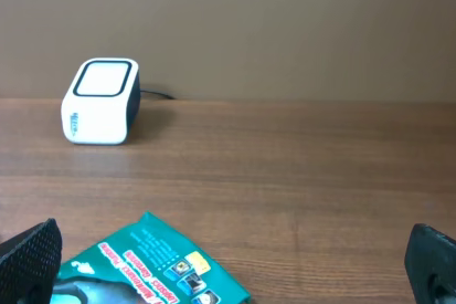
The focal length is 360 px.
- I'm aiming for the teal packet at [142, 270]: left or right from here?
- left
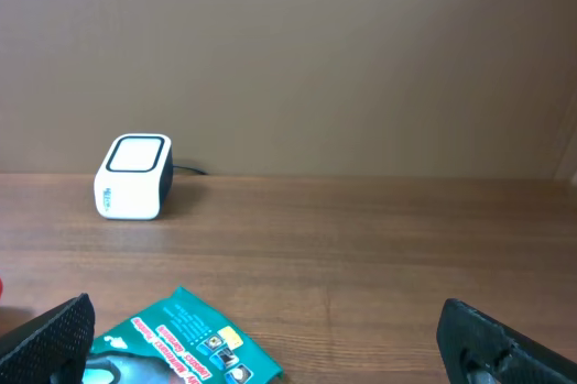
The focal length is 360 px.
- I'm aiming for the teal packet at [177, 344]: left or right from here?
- left
